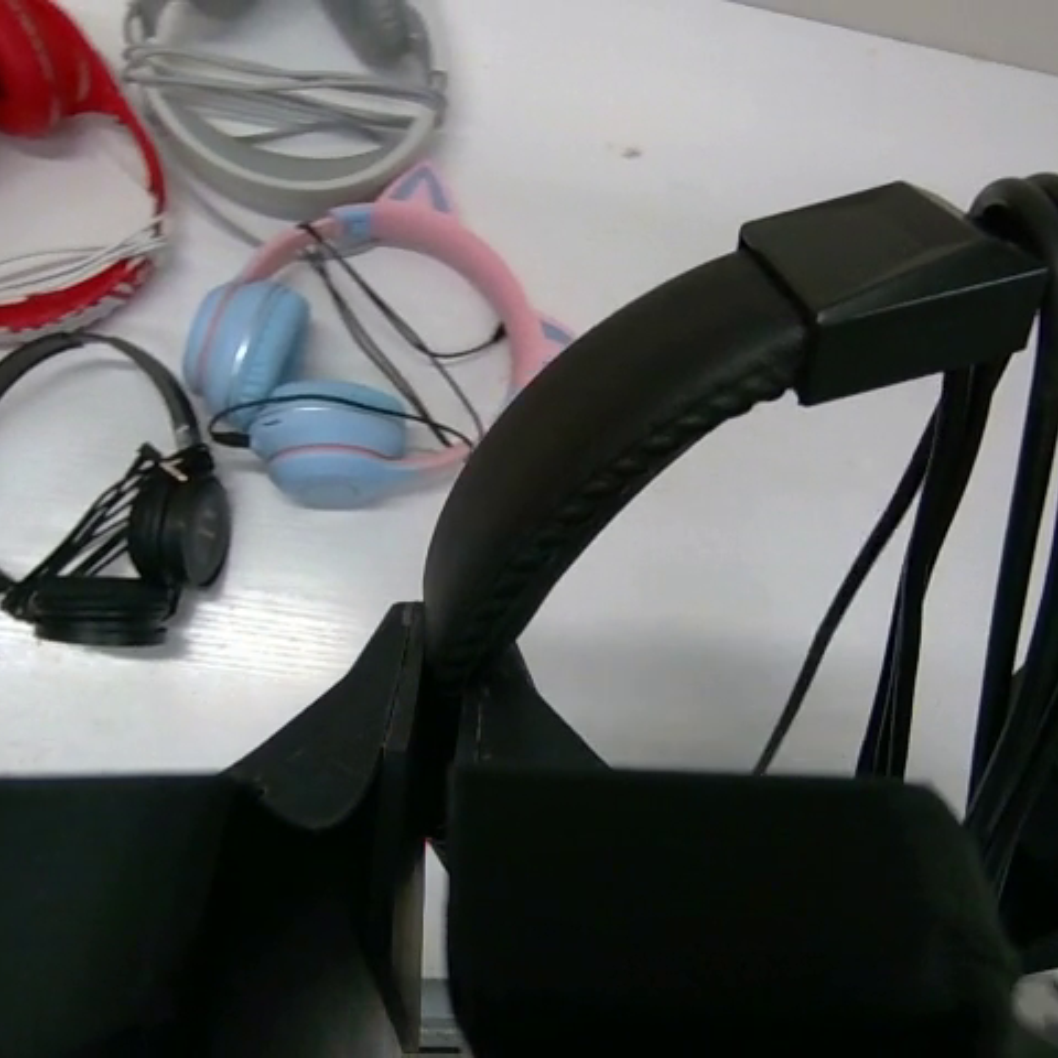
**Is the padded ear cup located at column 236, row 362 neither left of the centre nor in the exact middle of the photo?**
No

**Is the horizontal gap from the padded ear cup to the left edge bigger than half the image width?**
No

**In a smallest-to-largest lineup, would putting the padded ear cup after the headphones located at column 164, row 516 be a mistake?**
Yes

